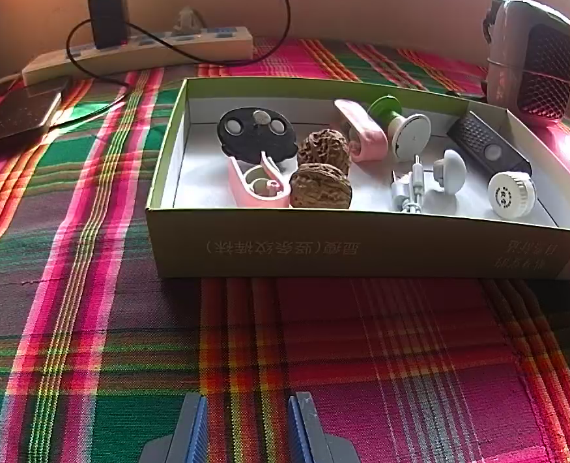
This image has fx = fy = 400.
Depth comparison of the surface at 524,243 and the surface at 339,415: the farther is the surface at 524,243.
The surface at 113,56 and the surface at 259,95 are 0.218 m apart.
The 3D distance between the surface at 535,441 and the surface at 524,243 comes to 0.086 m.
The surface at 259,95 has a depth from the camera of 0.258 m.
